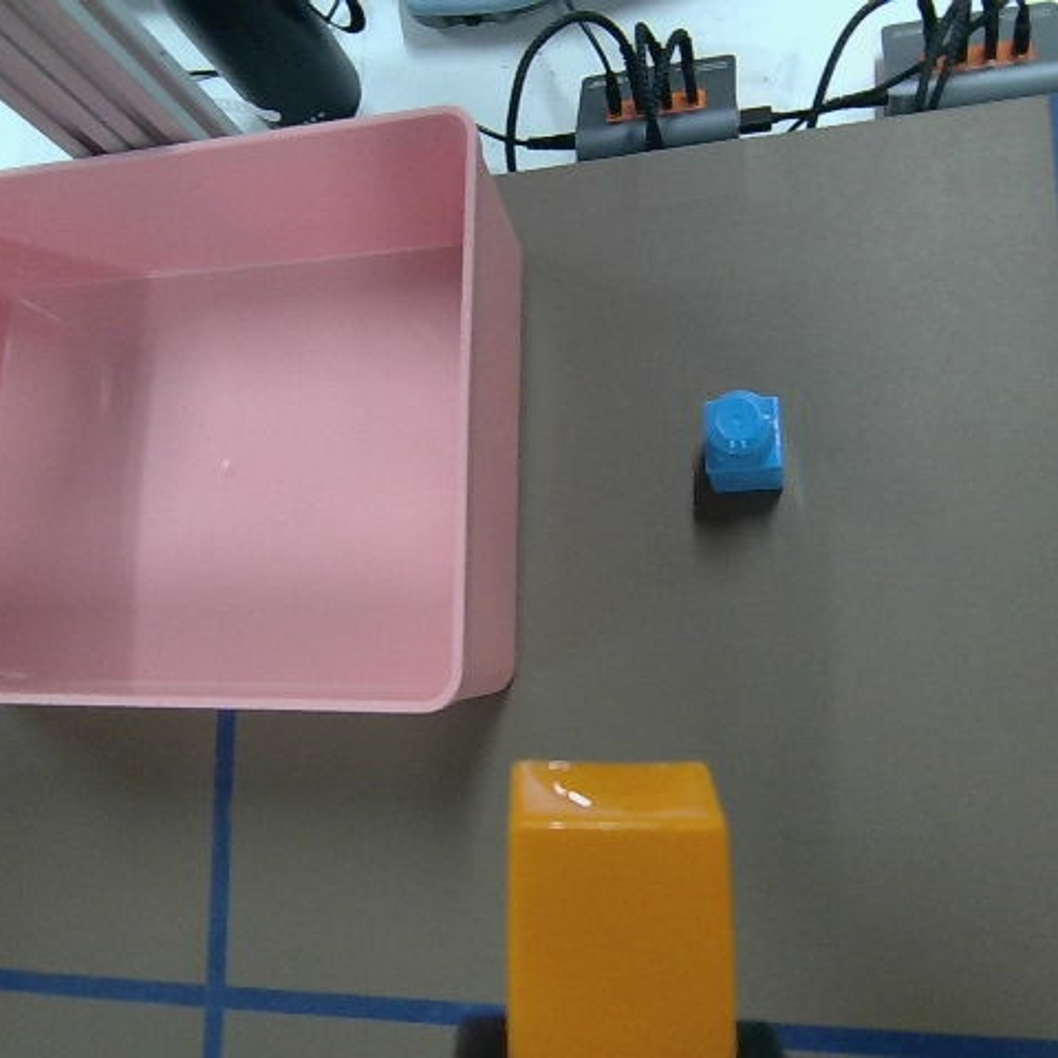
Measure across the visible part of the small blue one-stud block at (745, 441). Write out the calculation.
Real size ≈ 3.3 cm
Endpoints: (704, 441), (783, 441)
Size in the image = 783 − 704 = 79 px
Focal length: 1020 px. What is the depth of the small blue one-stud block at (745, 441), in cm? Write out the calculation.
Distance = focal length × real size / size in the image = 1020 × 3.3 / 79 = 42.6 cm
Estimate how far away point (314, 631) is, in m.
0.492
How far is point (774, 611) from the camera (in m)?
0.442
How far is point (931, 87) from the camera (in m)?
0.515
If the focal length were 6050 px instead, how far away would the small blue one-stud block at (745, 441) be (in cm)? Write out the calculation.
Distance = focal length × real size / size in the image = 6050 × 3.3 / 79 = 252.7 cm
